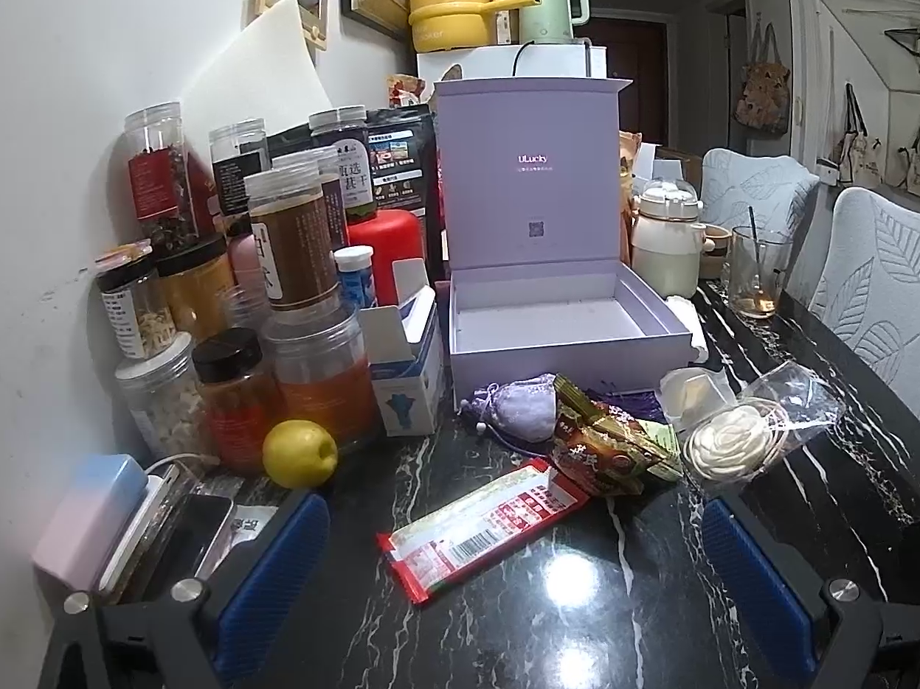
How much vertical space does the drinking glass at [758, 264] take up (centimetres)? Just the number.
10.6

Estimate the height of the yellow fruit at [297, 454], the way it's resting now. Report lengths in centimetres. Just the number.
5.0

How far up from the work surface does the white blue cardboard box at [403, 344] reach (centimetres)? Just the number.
10.8

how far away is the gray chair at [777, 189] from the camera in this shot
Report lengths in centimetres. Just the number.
73.6

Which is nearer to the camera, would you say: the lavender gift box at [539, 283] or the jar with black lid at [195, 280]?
jar with black lid

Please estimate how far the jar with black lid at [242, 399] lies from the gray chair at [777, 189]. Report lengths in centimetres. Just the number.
93.0

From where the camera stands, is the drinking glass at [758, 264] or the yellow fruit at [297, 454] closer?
yellow fruit

